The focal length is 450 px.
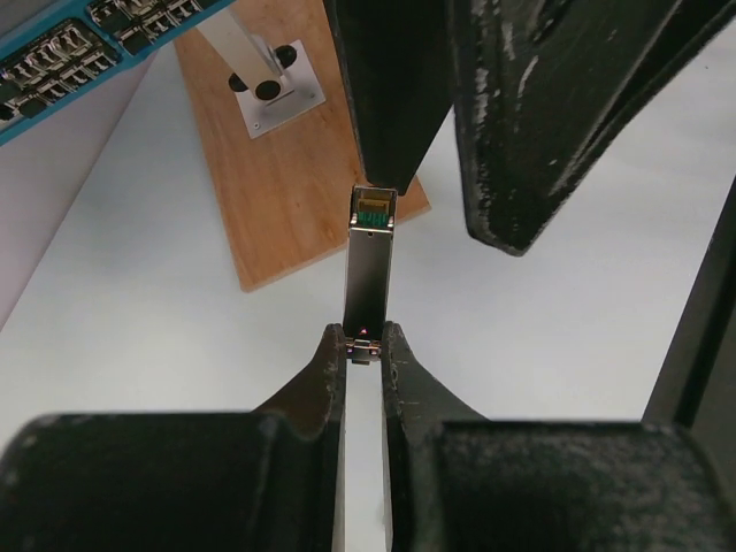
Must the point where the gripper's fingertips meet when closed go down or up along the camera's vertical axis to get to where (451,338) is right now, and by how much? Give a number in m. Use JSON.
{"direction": "down", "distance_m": 0.039}

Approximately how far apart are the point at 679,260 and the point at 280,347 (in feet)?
1.274

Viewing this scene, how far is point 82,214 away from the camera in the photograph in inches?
22.56

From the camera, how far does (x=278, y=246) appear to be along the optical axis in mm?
484

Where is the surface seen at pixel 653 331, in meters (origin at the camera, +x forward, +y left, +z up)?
(0.393, -0.249, -0.046)

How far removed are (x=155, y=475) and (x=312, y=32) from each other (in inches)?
23.52

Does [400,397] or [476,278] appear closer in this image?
[400,397]

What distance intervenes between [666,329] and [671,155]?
0.167m

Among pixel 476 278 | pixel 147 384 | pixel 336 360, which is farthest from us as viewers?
pixel 147 384

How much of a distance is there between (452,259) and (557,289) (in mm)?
102

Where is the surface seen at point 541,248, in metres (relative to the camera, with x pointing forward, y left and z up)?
(0.431, -0.163, 0.030)

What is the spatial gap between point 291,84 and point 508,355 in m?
0.388

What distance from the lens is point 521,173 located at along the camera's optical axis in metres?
0.089

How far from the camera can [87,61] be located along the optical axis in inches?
8.70

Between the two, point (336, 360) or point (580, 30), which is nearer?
point (580, 30)

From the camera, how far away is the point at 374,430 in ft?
1.401

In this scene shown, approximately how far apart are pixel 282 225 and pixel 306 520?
0.443 metres

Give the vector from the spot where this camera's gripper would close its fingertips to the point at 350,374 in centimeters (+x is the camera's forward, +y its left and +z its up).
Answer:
(29.6, 2.0, -7.6)

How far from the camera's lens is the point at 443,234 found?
1.496 ft

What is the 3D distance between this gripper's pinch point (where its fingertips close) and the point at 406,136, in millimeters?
64

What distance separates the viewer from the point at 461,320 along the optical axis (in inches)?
17.03

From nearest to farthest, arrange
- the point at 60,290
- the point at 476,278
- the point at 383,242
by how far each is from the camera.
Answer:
the point at 383,242
the point at 476,278
the point at 60,290

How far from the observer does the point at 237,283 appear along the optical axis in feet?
1.618

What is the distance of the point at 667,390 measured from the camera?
380 millimetres

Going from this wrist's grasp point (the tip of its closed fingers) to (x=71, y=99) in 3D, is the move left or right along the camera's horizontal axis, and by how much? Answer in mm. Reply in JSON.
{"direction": "left", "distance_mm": 160}

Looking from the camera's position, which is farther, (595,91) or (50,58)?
(50,58)

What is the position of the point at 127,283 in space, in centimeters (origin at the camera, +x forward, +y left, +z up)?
(52.9, 29.1, -0.4)
